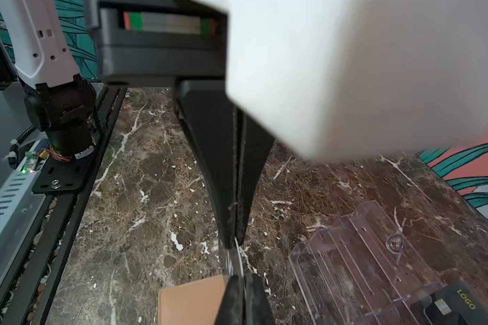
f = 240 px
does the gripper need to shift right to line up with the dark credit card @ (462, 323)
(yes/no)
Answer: Yes.
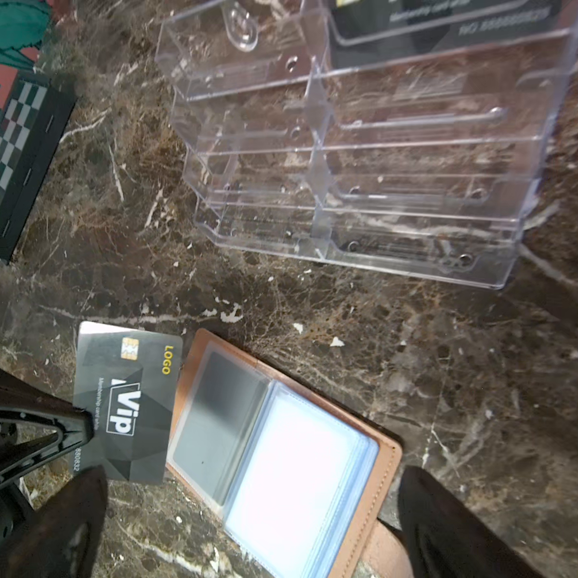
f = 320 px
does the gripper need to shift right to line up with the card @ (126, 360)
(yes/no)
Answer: No.
